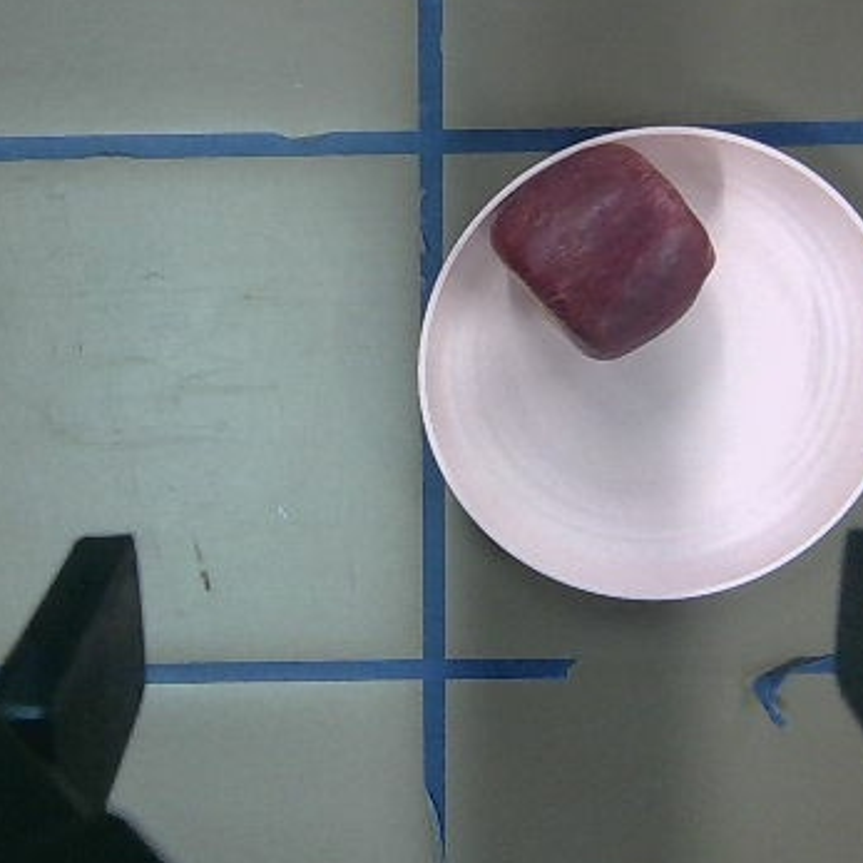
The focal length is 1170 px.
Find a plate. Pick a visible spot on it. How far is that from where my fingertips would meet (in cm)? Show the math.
Where the fingertips would meet: at (487, 564), depth ≈ 15.9 cm
Plate: at (672, 471), depth ≈ 50.1 cm
Ahead = object depth - fingertip depth = 50.1 - 15.9 = 34.2 cm
Right of the fingertips ≈ 10.4 cm
Down from the fingertips ≈ 4.3 cm
Total distance = √(ahead² + right² + down²) = √(34.2² + 10.4² + 4.3²) = 36.0 cm
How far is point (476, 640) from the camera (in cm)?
52.2
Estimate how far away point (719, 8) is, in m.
0.469
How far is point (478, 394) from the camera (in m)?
0.491
